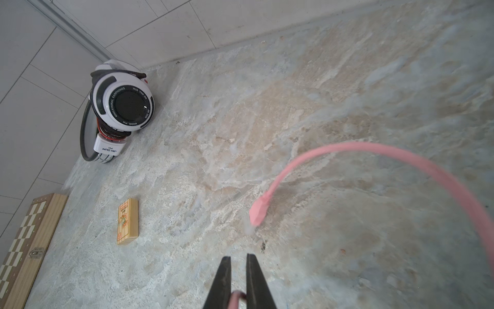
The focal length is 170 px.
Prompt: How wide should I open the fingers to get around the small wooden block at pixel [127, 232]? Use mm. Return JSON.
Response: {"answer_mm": 33}

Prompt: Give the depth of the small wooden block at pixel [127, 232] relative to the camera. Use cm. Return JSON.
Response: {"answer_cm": 24.9}

